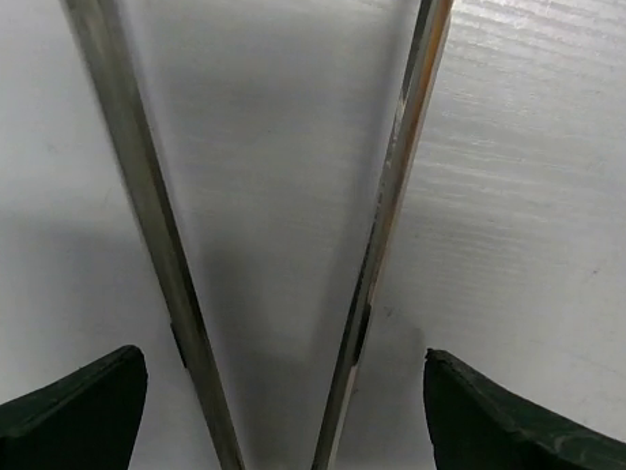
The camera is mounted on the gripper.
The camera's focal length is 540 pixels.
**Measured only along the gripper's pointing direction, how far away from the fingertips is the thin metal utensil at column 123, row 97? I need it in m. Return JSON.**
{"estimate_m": 0.037}

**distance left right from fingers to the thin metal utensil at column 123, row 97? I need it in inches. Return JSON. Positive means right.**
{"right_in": -1.5}

